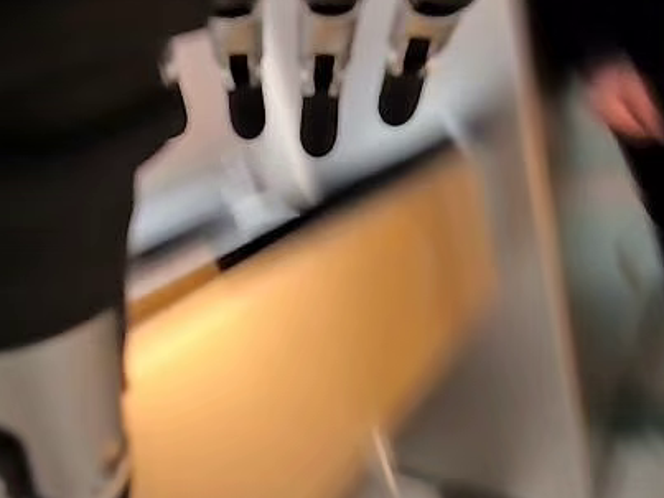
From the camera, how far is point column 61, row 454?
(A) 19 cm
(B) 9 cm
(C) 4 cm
(B)
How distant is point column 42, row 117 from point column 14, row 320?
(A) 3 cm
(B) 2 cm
(A)
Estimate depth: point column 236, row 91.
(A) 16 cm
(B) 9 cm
(A)
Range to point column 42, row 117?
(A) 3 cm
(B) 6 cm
(B)
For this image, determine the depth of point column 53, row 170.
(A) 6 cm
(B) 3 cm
(A)
